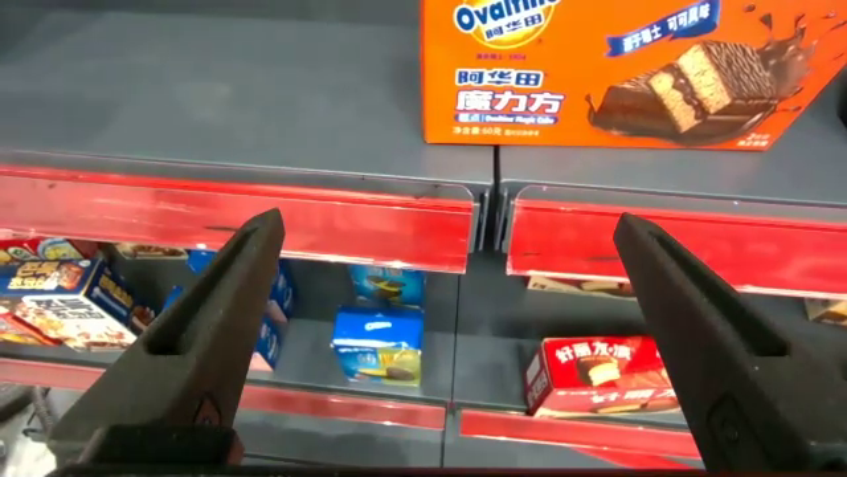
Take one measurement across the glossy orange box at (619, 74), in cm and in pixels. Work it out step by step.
True span ≈ 17.1 cm
Endpoints: (422, 74), (834, 74)
Span in pixels = 834 - 422 = 412 px
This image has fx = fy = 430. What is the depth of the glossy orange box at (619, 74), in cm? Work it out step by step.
Distance from the camera = focal length · true span / span in pixels = 430 · 17.1 / 412 = 17.8 cm
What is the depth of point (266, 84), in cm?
25.2
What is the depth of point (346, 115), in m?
0.237
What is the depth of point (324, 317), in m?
0.610
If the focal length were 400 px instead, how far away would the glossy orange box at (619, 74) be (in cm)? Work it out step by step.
Distance from the camera = focal length · true span / span in pixels = 400 · 17.1 / 412 = 16.6 cm
